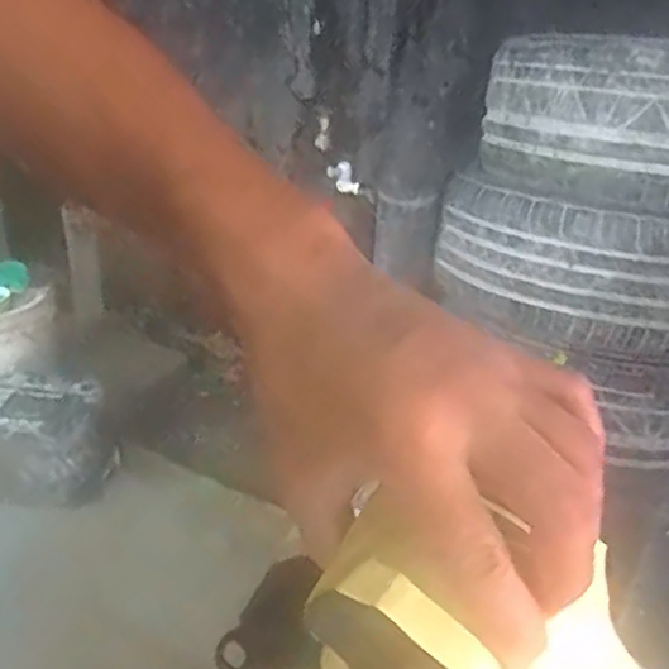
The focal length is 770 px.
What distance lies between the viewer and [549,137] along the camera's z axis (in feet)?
3.982

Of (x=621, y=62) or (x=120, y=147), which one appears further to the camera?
(x=621, y=62)

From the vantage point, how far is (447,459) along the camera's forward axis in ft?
0.756

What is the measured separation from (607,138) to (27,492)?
4.390 ft

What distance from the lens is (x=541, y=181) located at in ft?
4.110

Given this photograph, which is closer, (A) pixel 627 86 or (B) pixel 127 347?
(A) pixel 627 86

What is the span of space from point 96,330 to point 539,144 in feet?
4.311

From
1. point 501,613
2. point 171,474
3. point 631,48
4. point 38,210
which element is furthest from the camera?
point 38,210

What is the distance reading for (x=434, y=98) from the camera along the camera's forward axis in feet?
4.492

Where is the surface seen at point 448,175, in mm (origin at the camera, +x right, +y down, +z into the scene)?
(208, -290, 1410)

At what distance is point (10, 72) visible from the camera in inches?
12.06

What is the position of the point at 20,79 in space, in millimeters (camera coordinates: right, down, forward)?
(-125, -101, 305)

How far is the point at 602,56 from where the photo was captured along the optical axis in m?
1.113

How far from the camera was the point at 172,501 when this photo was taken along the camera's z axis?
5.505ft

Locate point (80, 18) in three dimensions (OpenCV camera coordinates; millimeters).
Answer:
(-104, -129, 315)

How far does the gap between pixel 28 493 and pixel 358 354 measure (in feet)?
5.223

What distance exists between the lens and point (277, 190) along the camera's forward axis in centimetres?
28.9

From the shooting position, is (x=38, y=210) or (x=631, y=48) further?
(x=38, y=210)

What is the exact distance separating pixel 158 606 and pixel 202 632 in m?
0.108

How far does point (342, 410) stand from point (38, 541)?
5.165ft

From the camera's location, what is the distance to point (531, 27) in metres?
1.275

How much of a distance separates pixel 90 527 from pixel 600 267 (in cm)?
115.7

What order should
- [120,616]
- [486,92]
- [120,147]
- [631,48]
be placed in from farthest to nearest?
[120,616] > [486,92] > [631,48] > [120,147]
